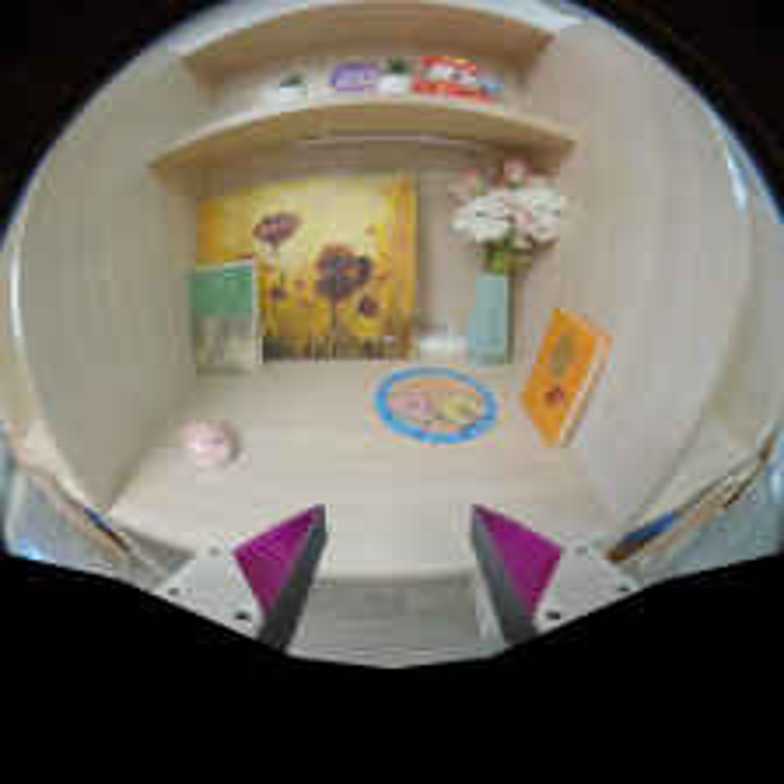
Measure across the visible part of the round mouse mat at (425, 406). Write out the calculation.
Real size ≈ 21.4 cm
Endpoints: (376, 406), (495, 406)
Apparent size = 495 − 376 = 119 px
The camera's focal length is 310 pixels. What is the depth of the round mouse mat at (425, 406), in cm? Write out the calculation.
Distance from the camera = focal length × real size / apparent size = 310 × 21.4 / 119 = 55.7 cm
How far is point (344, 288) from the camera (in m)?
0.595
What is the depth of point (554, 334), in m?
0.440
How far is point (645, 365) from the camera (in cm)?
26.8
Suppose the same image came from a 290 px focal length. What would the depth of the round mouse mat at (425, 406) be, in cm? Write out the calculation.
Distance from the camera = focal length × real size / apparent size = 290 × 21.4 / 119 = 52.2 cm
